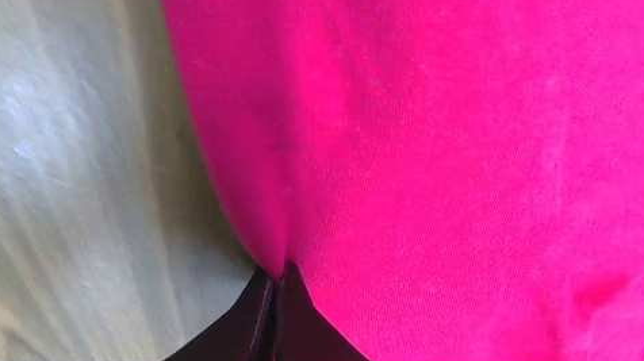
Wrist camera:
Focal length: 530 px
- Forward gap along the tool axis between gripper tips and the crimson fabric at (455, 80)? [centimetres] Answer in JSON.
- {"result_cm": 2.9}
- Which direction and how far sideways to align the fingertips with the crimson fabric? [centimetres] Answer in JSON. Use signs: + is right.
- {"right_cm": 4.6}
